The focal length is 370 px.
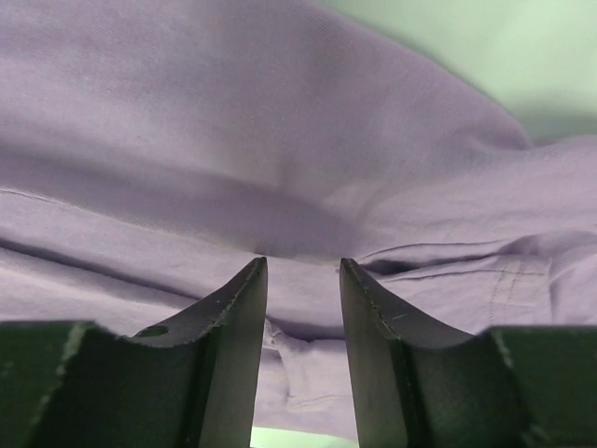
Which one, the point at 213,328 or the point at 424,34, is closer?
the point at 213,328

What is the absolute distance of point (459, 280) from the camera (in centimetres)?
18.2

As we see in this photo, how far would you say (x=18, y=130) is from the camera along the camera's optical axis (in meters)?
0.126

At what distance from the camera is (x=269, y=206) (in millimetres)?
150

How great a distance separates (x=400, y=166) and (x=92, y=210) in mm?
121

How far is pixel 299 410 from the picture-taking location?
0.262 meters

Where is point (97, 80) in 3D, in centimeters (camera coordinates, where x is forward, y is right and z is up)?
(11.6, -6.6, 4.7)

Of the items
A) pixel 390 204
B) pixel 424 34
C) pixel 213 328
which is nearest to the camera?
pixel 213 328

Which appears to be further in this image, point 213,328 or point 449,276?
point 449,276

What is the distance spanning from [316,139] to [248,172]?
29 millimetres

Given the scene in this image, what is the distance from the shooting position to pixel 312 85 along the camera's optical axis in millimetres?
125

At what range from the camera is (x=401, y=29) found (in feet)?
0.389

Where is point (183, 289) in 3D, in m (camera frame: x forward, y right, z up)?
(0.172, -0.056, -0.030)

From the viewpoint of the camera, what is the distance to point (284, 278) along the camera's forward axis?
174 millimetres

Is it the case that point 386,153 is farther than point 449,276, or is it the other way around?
point 449,276

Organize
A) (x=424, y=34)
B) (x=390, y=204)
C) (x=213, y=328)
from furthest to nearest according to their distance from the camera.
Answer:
(x=390, y=204), (x=424, y=34), (x=213, y=328)

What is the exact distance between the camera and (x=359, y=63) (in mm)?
121

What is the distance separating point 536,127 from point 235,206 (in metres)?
0.125

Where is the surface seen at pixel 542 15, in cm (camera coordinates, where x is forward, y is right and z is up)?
(12.3, 8.2, 7.2)

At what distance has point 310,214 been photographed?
155mm

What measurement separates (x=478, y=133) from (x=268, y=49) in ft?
0.278

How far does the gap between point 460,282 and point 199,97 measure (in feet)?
0.484

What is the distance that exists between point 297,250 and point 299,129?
0.178ft
